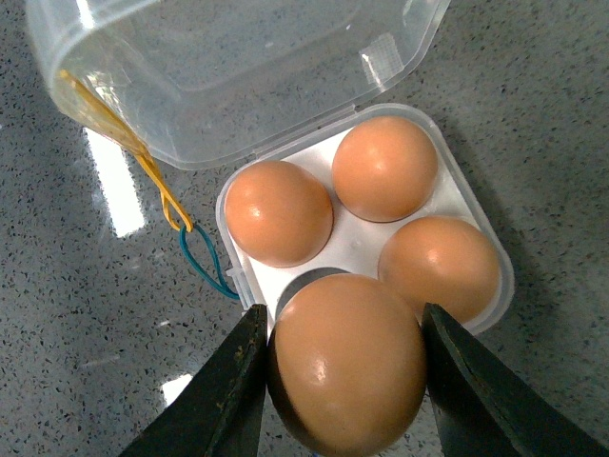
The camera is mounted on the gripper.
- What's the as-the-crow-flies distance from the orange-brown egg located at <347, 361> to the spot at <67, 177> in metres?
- 0.205 m
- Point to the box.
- <362, 243>
